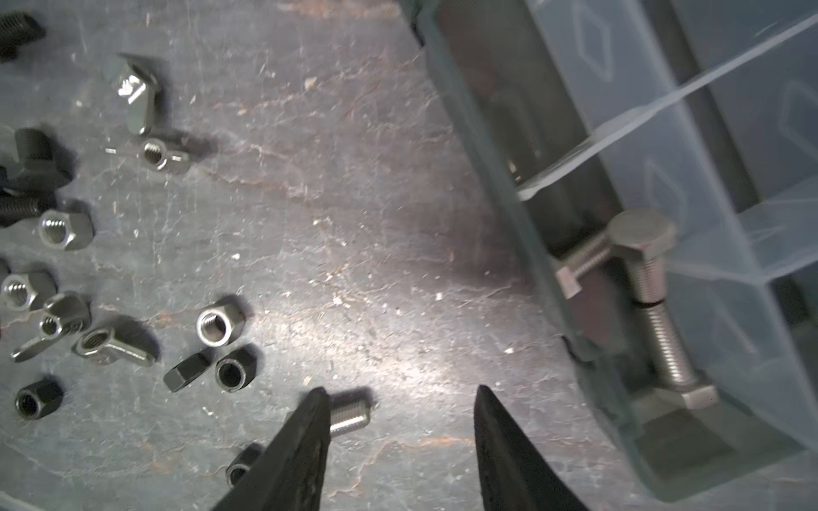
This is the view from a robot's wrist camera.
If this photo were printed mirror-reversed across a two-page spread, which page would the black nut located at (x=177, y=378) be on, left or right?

right

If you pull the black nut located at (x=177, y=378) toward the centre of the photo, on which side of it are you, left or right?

right

